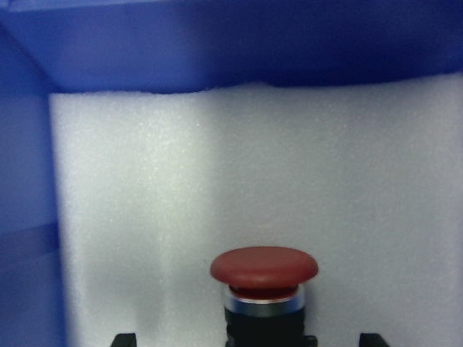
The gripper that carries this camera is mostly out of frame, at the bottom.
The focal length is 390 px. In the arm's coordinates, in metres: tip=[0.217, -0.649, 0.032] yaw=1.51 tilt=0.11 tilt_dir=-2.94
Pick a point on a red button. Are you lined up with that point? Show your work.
Red button: at (263, 295)
Going straight down, the gripper lands at: (251, 343)
Gap right in the picture: about 0.003 m
Gap up in the picture: about 0.027 m
Picture right, in the arm's axes = (cos(yaw), sin(yaw)) = (cos(1.51), sin(1.51)) = (0.061, 0.998)
Picture up, in the arm's axes = (-sin(yaw), cos(yaw)) = (-0.998, 0.061)
Move = gap right * picture right + gap up * picture up = 0.003 * (0.061, 0.998) + 0.027 * (-0.998, 0.061) = (-0.027, 0.005) m
Goal = tip + move = (0.217, -0.649) + (-0.027, 0.005) = (0.190, -0.644) m
Length of the move = sqrt((-0.027)^2 + 0.005^2) = 0.027 m
Lined up (within 0.02 m)? 0.027 >= 0.02, so no
